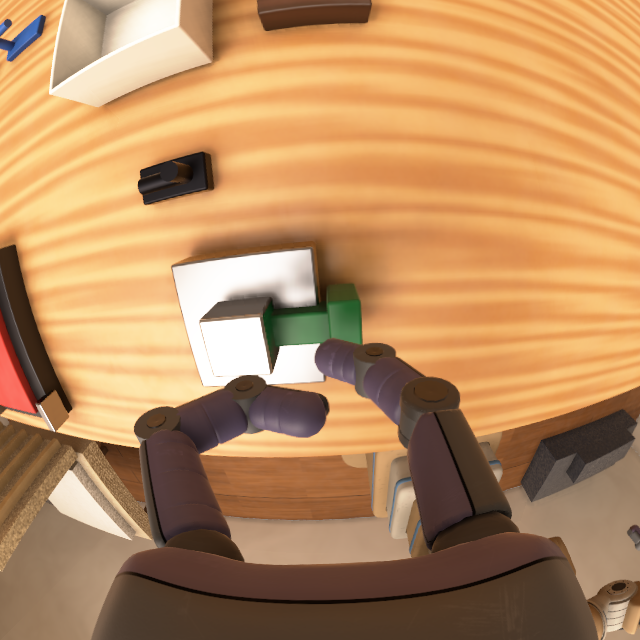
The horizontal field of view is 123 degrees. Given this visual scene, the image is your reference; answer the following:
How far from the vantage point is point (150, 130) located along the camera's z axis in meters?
0.156

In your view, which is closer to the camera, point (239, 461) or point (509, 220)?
point (509, 220)

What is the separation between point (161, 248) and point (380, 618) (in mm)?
225

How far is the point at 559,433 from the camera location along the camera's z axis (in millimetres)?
1259

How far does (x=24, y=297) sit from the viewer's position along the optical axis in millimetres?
199

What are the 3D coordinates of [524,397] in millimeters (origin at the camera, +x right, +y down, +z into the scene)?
(199, 75, 235)

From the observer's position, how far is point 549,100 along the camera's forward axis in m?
0.135

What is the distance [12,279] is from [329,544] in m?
1.778

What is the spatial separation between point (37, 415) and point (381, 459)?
655 millimetres

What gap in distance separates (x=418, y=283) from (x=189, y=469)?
17.8 centimetres

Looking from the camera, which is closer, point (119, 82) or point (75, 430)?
point (119, 82)

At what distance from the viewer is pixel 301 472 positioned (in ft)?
4.338

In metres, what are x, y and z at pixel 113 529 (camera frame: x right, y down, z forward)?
(-0.864, 0.877, 0.808)

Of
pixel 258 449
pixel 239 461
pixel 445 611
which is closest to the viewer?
pixel 445 611

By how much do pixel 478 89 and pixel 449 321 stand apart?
6.86 inches

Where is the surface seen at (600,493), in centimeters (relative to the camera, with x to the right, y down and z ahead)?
(189.4, 117.1, 110.6)

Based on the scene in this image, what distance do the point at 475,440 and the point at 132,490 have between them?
7.457 ft

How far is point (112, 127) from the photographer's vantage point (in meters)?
0.152

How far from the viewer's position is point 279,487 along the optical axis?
1.378 metres

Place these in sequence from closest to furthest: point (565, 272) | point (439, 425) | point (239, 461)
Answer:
point (439, 425)
point (565, 272)
point (239, 461)

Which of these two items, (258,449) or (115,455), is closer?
(258,449)

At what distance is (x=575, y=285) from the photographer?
19.1 cm

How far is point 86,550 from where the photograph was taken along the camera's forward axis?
42.86 inches
